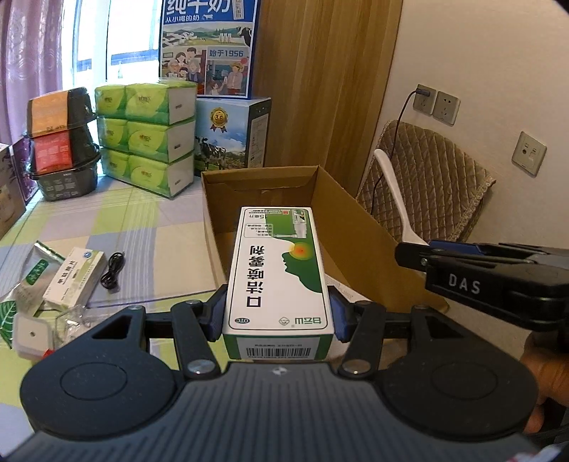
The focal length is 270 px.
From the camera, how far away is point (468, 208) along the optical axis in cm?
56.3

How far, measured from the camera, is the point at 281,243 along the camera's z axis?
0.172m

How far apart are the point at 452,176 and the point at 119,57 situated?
5.981 feet

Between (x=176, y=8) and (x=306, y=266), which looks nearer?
(x=306, y=266)

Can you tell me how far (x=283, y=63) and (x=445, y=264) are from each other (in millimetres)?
710

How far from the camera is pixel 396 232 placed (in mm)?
808

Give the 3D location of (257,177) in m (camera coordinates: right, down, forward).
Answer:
(-0.037, -0.082, 0.443)

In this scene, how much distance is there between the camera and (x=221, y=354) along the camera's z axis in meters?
0.304

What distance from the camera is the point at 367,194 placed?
2.956 feet

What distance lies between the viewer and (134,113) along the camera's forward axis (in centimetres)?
47.1

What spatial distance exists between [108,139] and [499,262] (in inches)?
28.91

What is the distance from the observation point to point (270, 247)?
168 millimetres

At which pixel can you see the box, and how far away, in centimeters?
(279, 270), 15.2 centimeters

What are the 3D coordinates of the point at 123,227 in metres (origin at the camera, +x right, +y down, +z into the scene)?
(-0.310, 0.003, 0.467)

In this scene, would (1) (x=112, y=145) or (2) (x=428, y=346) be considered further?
(1) (x=112, y=145)

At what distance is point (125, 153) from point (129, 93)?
152 millimetres

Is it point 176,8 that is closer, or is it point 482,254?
point 482,254

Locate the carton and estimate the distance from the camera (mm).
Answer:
(359, 227), 387 mm

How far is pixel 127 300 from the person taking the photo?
34.5 centimetres
